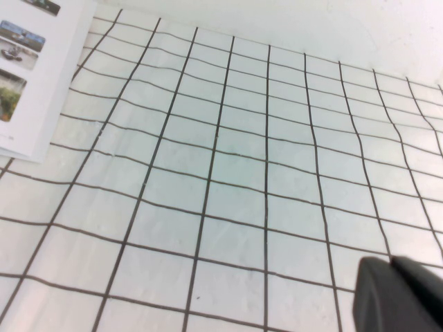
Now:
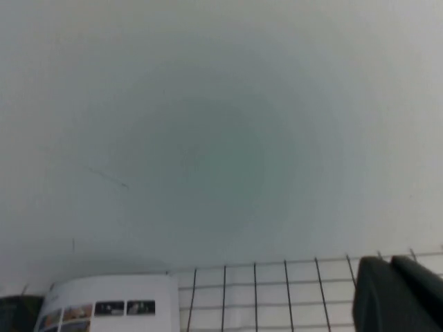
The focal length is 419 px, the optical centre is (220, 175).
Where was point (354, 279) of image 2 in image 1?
[306, 71]
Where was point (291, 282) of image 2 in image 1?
[235, 53]
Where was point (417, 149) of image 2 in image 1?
out of view
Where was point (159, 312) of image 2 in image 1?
[62, 13]
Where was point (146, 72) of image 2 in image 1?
out of view
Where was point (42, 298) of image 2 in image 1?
out of view
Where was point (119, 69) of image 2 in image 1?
out of view
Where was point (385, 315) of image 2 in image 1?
on the gripper
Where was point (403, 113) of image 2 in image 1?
out of view
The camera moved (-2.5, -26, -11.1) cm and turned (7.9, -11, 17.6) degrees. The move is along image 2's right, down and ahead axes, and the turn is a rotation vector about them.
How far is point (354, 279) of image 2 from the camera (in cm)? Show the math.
Same point in image 1: (306, 71)
Lens distortion: small
Without the rotation = (306, 71) rotated by (-7.9, 11, -17.6) degrees = (361, 92)
Shift in y = 92 - 279 = -187 px
Pixels from centre = 92 - 175 = -83 px
Depth = (focal length · move down - pixels from centre · move ahead) / shift = (419 · (-26) - (-83) · (-11.1)) / (-187) = (-10894 - 921.3) / (-187) = -11815.3 / (-187) = 63.2 cm
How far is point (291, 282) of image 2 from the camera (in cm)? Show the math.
Same point in image 1: (235, 53)
Lens distortion: small
Without the rotation = (235, 53) rotated by (-7.9, 11, -17.6) degrees = (285, 100)
Shift in y = 100 - 282 = -182 px
Pixels from centre = 100 - 175 = -75 px
Depth = (focal length · move down - pixels from centre · move ahead) / shift = (419 · (-26) - (-75) · (-11.1)) / (-182) = (-10894 - 832.5) / (-182) = -11726.5 / (-182) = 64.4 cm
